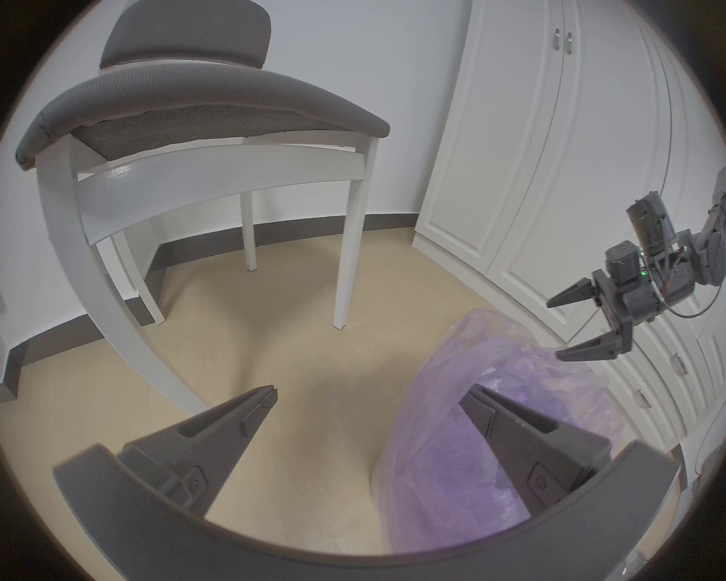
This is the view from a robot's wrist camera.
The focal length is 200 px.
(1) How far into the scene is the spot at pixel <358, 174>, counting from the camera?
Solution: approx. 25.7 cm
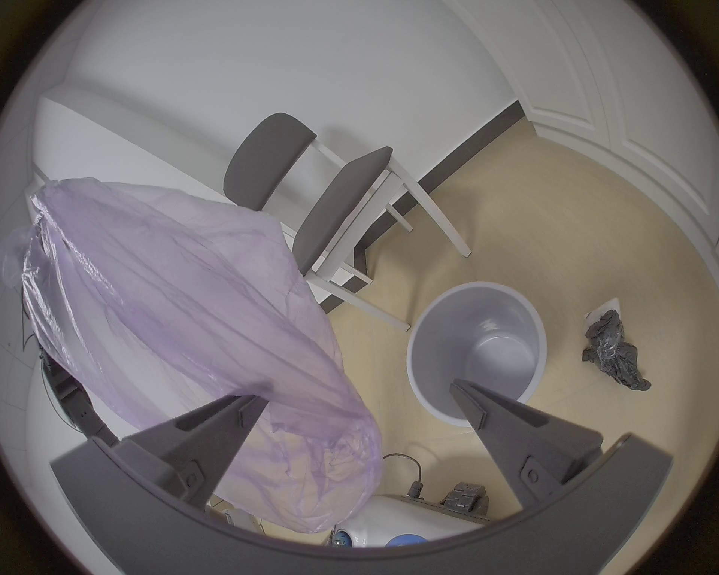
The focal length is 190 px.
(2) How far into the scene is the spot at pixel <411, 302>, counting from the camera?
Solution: approx. 71.7 cm
